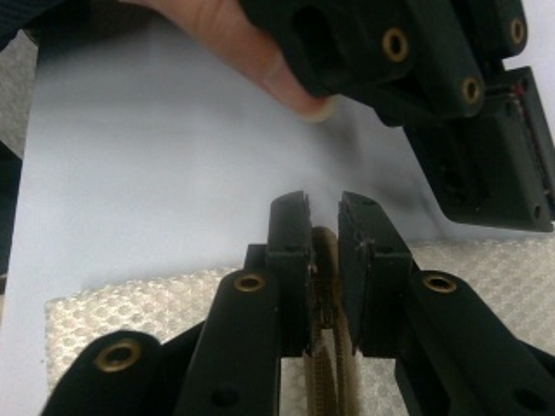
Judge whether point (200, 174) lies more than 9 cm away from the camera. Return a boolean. True
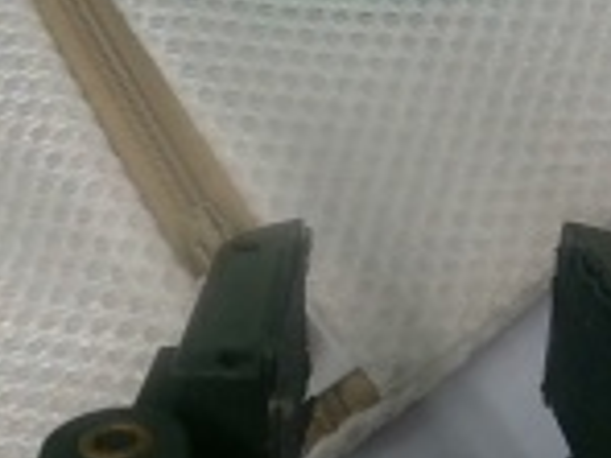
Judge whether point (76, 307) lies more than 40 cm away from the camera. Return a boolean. False
